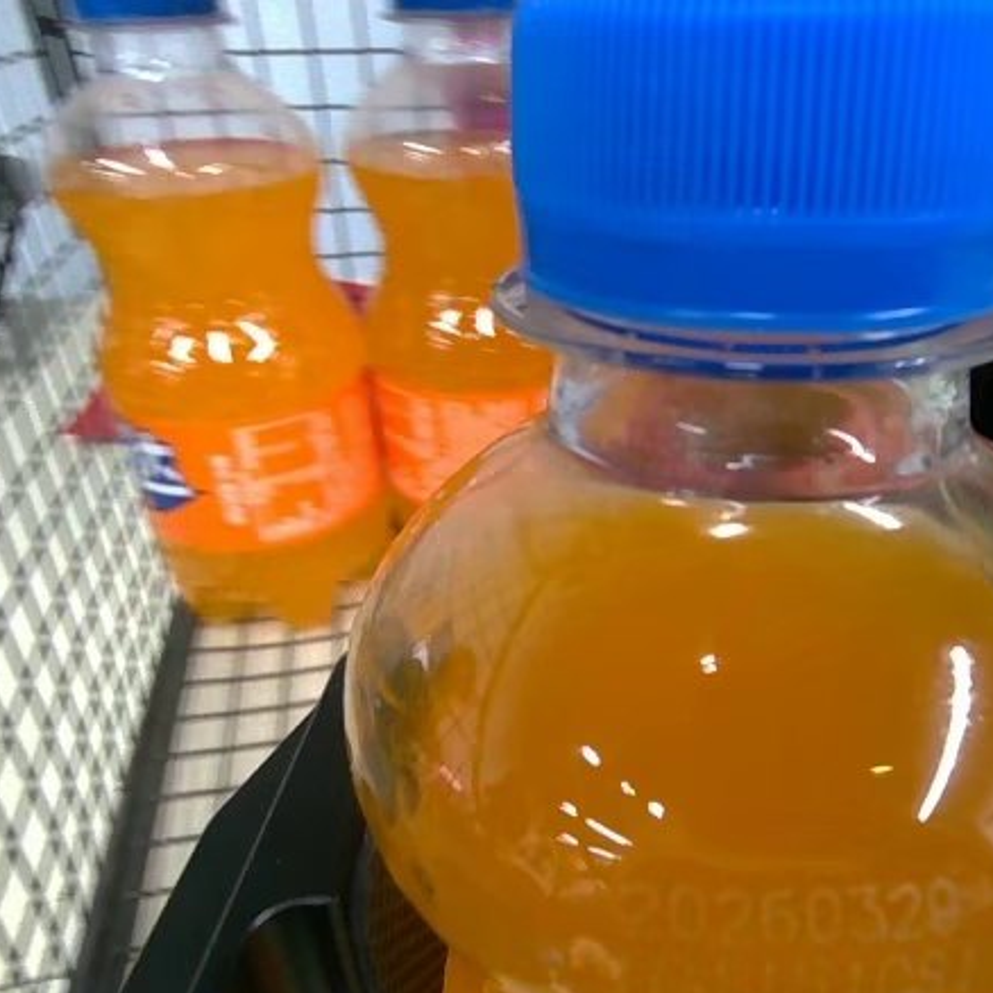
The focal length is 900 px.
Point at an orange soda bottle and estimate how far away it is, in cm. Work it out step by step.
Position in the image: (184, 171)
Edges: (102, 339), (325, 277)
Size in the image = sqrt((325 - 102)**2 + (339 - 277)**2) = 231 px
Physical size ~ 5.5 cm
Depth = focal length * physical size / size in the image = 900 * 5.5 / 231 = 21.4 cm
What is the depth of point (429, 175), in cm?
20.2
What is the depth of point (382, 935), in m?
0.062
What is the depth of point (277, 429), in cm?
21.8
